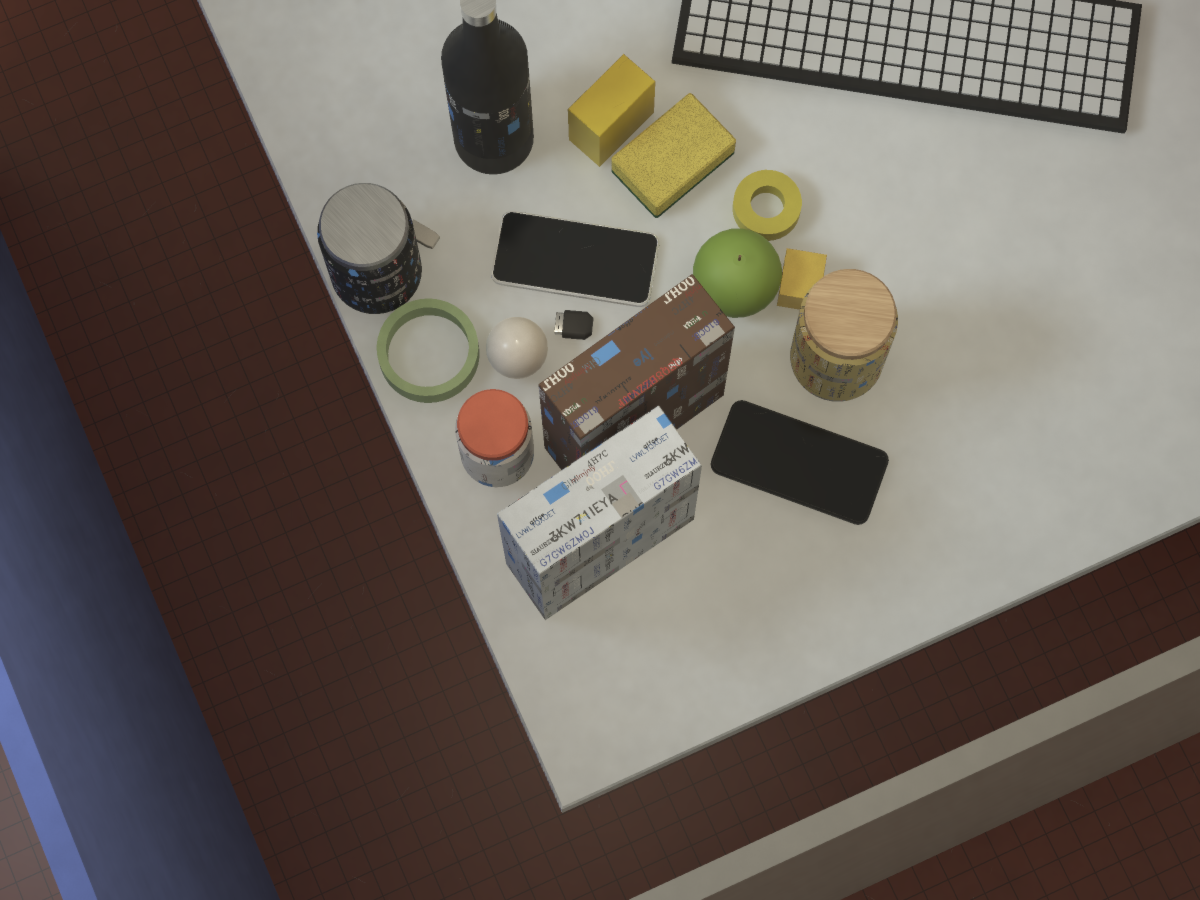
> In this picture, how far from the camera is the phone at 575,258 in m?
2.33 m
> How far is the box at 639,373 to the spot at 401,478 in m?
0.91 m
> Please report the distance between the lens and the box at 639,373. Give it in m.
2.09 m
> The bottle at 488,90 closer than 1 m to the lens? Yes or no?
no
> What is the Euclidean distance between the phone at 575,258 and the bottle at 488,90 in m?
0.22 m
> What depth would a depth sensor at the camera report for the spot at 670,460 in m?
2.08 m
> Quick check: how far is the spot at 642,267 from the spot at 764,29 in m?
0.26 m
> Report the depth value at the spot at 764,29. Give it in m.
2.38 m
